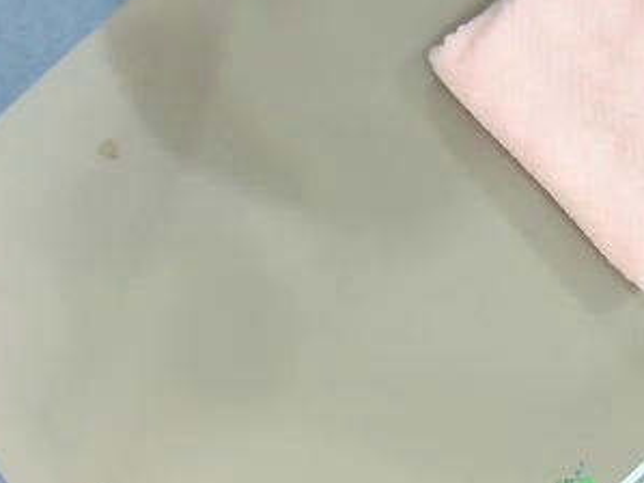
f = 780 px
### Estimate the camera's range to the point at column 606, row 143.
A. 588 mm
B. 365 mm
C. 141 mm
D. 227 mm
A

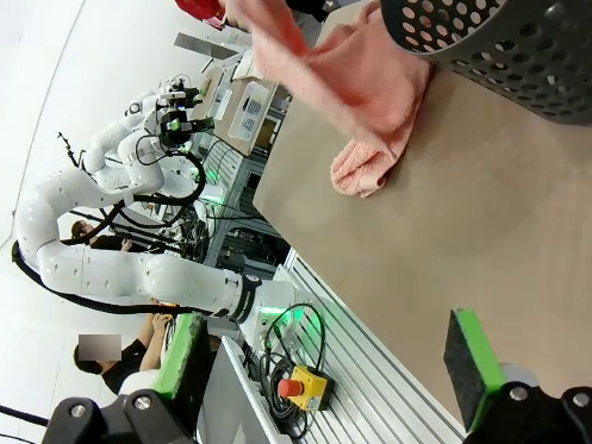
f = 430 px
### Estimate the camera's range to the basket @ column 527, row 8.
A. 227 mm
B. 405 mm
A

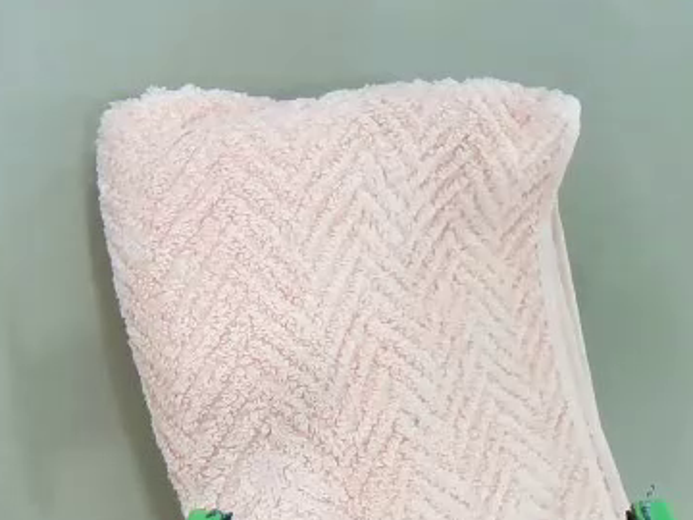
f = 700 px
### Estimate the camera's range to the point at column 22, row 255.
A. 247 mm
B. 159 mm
A

